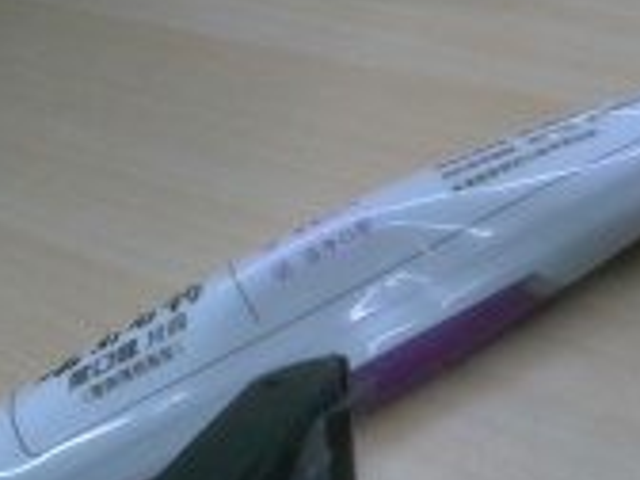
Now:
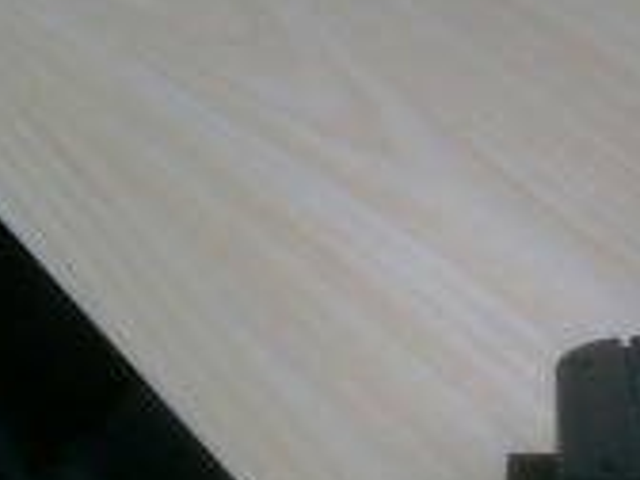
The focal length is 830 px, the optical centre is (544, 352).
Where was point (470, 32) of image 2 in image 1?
[46, 297]
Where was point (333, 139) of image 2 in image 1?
out of view
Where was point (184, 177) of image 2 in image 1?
out of view
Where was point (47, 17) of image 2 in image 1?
out of view
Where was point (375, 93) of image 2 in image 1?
out of view
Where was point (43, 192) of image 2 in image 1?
out of view
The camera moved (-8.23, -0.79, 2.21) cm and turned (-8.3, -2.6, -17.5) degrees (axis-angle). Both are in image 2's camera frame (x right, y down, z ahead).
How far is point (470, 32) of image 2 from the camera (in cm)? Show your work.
Same point in image 1: (46, 297)
Lens distortion: small
With the camera's turn undone = (46, 297) rotated by (8.3, 2.6, 17.5) degrees = (138, 35)
Parallax in x = 138 − 470 = -332 px
Pixels from centre = 138 − 544 = -406 px
Depth = (focal length × move right − pixels from centre × move ahead) ÷ parallax = (830 × (-8.23) − (-406) × 2.21) ÷ (-332) = (-6830.9 − (-897.26)) ÷ (-332) = -5933.64 ÷ (-332) = 17.9 cm
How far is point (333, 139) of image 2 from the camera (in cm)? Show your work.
Same point in image 1: out of view, so can't triangulate
Estimated depth ≈ 16.6 cm
